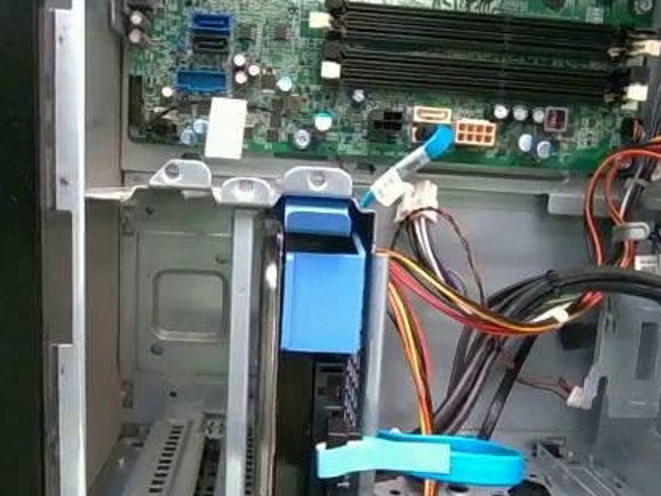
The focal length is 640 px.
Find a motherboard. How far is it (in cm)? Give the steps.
Location: (370, 23)
Endpoints: (125, 18), (653, 39)
Span in pixels = sqrt((653 - 125)^2 + (39 - 18)^2) = 528 px
True span: about 23.7 cm
Depth = focal length * true span / span in pixels = 640 * 23.7 / 528 = 28.7 cm
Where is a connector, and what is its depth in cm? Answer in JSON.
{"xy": [469, 132], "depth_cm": 29.2}
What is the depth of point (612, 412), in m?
0.287
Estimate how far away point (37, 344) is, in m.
0.146
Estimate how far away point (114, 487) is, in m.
0.250
